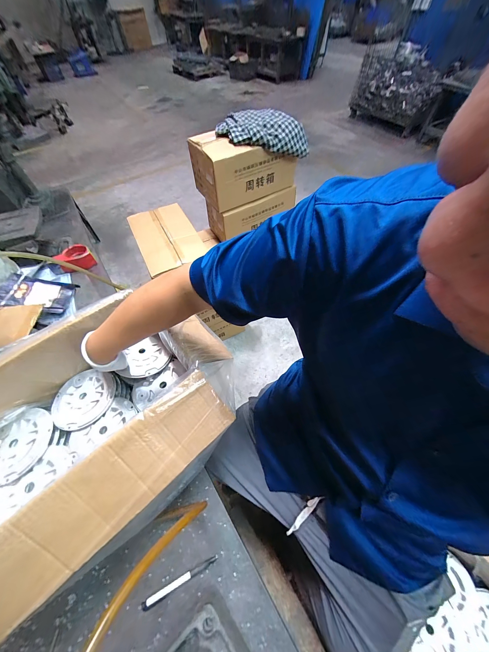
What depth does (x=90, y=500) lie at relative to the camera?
1.088ft

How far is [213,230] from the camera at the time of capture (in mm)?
1263

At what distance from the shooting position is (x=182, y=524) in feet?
0.967

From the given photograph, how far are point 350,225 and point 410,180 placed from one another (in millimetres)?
53

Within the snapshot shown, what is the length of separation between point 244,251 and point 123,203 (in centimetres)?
272.2

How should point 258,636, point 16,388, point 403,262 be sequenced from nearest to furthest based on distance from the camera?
point 403,262 < point 258,636 < point 16,388

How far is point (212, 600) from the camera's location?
1.268 feet

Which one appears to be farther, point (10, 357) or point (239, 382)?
point (239, 382)

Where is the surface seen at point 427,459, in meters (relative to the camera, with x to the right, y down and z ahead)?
(0.187, 0.136, 0.233)

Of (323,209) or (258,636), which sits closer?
(323,209)

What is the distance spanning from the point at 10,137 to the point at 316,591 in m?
2.216

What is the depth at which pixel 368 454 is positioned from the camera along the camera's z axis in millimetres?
274

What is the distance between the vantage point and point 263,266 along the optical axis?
0.241 meters

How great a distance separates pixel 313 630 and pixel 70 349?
92.3 centimetres

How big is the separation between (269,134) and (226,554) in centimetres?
125.7

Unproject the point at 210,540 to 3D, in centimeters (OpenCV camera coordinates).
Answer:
(-6.8, 41.8, 44.5)

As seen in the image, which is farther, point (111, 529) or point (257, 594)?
point (257, 594)

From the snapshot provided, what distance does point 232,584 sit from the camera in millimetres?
417

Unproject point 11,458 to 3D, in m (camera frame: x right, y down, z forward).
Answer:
(-0.454, 0.255, 0.435)

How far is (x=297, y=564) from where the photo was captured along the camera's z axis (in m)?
0.580

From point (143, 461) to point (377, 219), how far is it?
44.4 centimetres

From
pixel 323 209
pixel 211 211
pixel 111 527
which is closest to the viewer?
pixel 323 209

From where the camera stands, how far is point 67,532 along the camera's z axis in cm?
32.1
